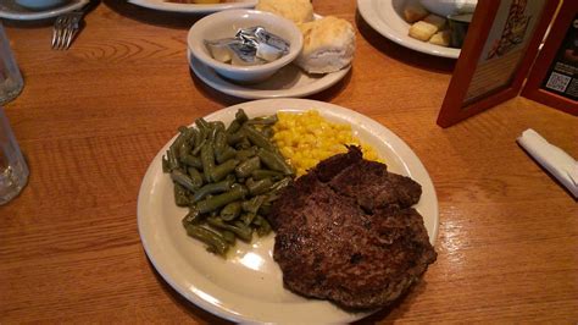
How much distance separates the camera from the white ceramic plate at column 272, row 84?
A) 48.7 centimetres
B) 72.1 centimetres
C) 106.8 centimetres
B

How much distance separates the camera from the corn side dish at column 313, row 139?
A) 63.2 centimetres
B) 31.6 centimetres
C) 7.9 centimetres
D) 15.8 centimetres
A

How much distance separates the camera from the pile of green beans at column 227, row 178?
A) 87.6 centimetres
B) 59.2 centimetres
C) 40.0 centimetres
B

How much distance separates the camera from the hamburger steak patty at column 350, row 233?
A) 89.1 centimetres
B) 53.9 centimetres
B

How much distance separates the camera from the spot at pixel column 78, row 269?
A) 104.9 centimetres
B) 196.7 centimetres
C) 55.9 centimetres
C

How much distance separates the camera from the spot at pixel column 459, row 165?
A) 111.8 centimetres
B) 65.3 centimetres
B

